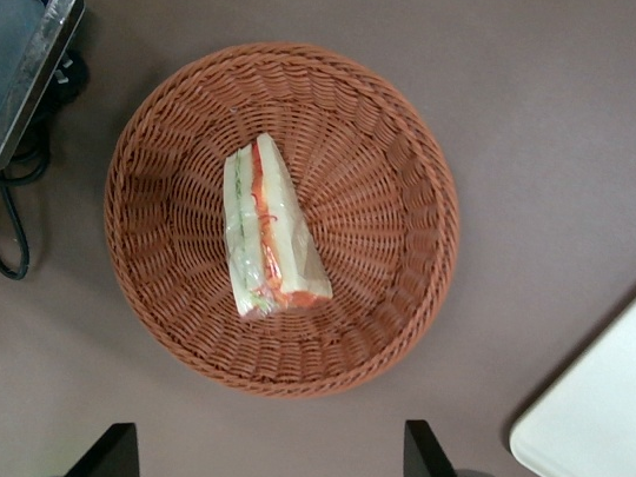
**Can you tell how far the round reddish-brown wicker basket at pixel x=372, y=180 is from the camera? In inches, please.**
15.5 inches

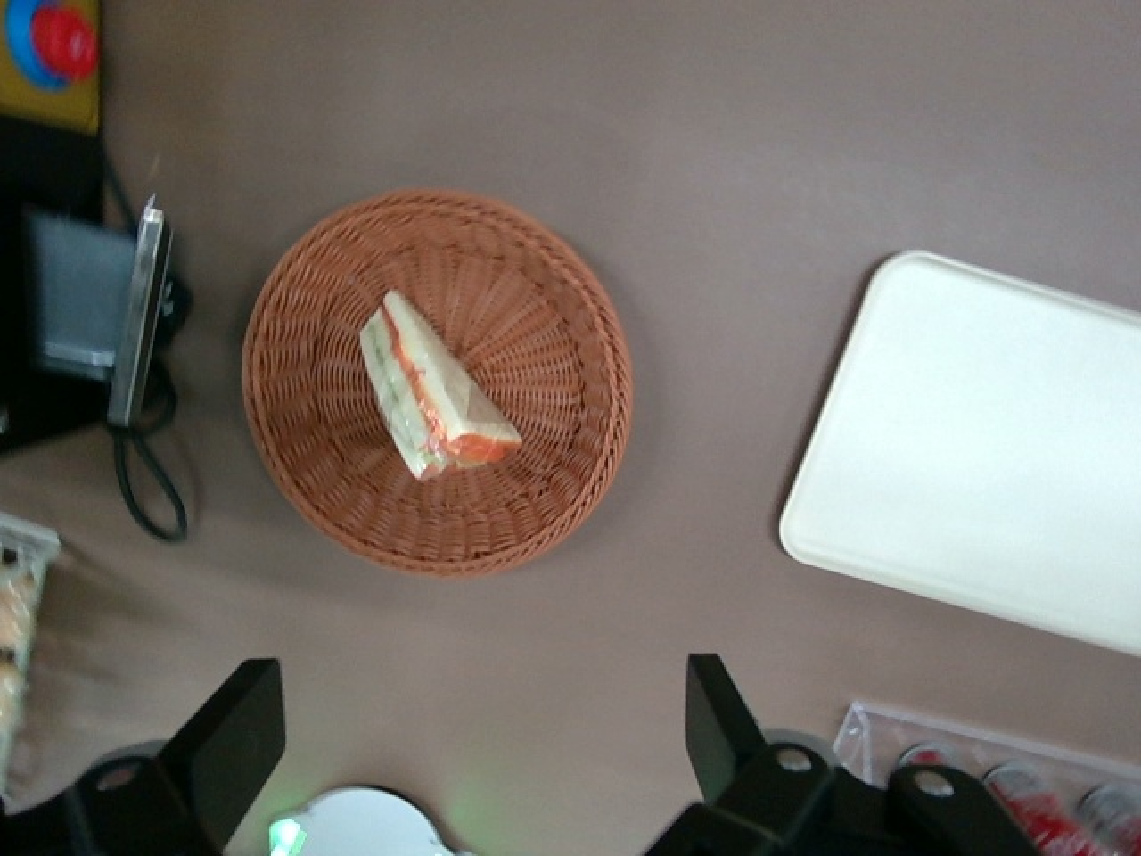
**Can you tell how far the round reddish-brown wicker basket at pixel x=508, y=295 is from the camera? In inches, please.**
21.1 inches

